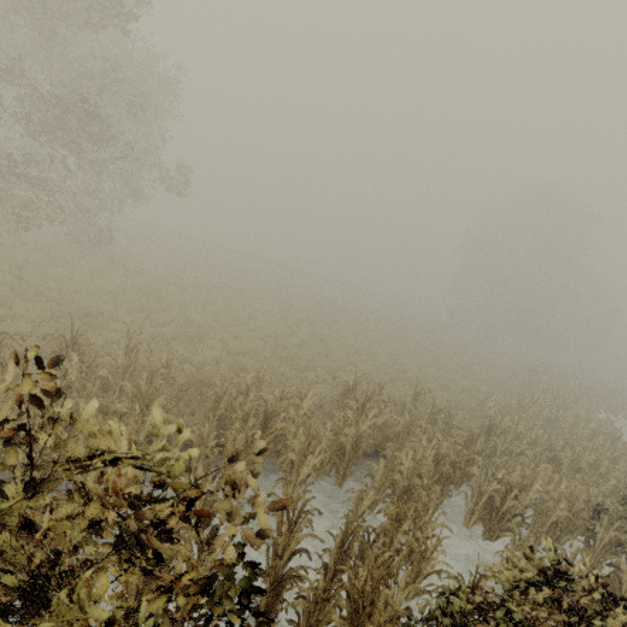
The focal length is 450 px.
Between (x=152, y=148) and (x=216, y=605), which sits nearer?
(x=216, y=605)

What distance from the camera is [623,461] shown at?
1434cm

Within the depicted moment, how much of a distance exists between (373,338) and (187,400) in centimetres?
1837

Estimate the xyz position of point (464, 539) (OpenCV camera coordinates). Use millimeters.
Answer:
(3425, 5125, 9467)

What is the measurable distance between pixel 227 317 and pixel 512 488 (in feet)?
47.2

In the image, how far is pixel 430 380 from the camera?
71.3 ft

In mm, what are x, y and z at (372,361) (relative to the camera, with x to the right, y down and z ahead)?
(3183, 2609, 23644)

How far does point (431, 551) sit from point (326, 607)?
240 cm

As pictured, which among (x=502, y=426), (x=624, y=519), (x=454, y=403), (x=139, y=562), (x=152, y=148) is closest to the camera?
(x=139, y=562)

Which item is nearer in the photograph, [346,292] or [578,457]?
[578,457]

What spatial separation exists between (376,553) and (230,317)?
15.7 metres

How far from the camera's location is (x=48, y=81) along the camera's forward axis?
15976mm

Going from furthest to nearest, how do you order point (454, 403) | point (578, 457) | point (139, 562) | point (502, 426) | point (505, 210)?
1. point (505, 210)
2. point (454, 403)
3. point (502, 426)
4. point (578, 457)
5. point (139, 562)

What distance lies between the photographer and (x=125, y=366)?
10566mm

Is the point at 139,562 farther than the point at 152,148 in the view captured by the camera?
No

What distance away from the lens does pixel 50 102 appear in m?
15.6

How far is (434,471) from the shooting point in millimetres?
9219

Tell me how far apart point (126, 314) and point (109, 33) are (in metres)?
15.4

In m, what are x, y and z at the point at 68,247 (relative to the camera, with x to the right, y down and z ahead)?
(-11.98, -3.05, 24.16)

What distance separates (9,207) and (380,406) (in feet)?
51.4
